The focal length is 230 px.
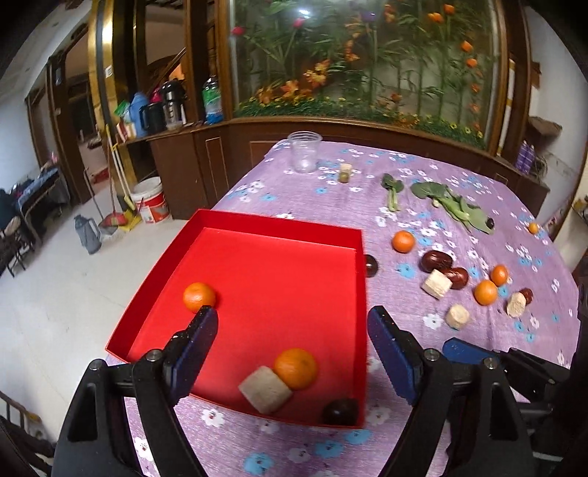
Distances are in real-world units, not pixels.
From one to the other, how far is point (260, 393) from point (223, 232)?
234 millimetres

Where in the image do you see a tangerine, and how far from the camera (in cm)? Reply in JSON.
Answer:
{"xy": [199, 296], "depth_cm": 20.8}

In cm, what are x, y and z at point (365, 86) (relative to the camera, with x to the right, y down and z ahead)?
(42.5, -95.0, 103.4)

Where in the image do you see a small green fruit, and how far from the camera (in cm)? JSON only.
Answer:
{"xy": [344, 176], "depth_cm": 45.3}

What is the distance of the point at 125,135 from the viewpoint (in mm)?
1269

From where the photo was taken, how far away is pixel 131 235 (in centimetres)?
156.8

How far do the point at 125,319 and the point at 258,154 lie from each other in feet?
4.552

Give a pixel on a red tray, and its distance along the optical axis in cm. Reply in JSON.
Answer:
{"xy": [279, 224], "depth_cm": 30.0}

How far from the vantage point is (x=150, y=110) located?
3.586 ft

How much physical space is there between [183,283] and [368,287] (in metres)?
0.222

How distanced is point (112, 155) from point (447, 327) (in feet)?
7.258

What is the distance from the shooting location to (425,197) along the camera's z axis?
1.365ft

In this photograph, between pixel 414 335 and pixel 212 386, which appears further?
pixel 414 335

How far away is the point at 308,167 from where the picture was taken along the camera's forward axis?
496 millimetres

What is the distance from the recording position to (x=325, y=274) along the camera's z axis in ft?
0.878

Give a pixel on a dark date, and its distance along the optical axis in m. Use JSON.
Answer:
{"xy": [340, 411], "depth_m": 0.133}

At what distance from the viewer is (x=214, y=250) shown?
29.1 centimetres

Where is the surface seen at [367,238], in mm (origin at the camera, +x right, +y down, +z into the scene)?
(110, -13, 323)

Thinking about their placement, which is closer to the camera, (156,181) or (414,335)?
(414,335)

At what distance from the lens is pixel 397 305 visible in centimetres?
23.5

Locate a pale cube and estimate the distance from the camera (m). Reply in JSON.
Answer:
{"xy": [265, 389], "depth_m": 0.142}

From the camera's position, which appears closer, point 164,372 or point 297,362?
point 164,372

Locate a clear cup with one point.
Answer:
[304, 152]
